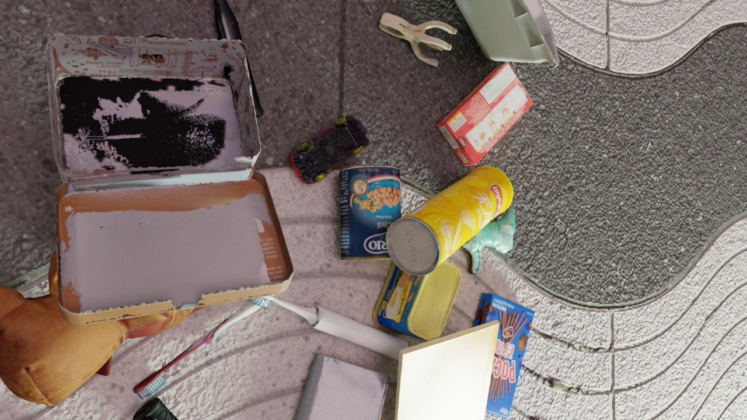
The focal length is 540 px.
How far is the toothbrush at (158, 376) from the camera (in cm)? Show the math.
Opposite edges: (137, 396), (268, 298)
Real span parallel to the image plane ~ 17.8 cm
Span in pixels = sqrt((268 - 137)**2 + (396 - 298)**2) = 164 px
Depth = focal length * real span / span in pixels = 540 * 17.8 / 164 = 58.6 cm
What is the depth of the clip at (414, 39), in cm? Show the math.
Opposite edges: (379, 23), (451, 48)
Real span parallel to the image plane ~ 10.1 cm
Span in pixels = sqrt((451 - 379)**2 + (48 - 23)**2) = 76 px
Depth = focal length * real span / span in pixels = 540 * 10.1 / 76 = 71.8 cm
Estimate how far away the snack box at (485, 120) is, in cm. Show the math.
Opposite edges: (452, 149), (522, 83)
Real span parallel to the image plane ~ 13.8 cm
Span in pixels = sqrt((522 - 452)**2 + (149 - 83)**2) = 96 px
Depth = focal length * real span / span in pixels = 540 * 13.8 / 96 = 77.6 cm
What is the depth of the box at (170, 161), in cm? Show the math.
Opposite edges: (157, 38), (157, 314)
Real span parallel to the image plane ~ 24.9 cm
Span in pixels = 314 - 38 = 276 px
Depth = focal length * real span / span in pixels = 540 * 24.9 / 276 = 48.7 cm
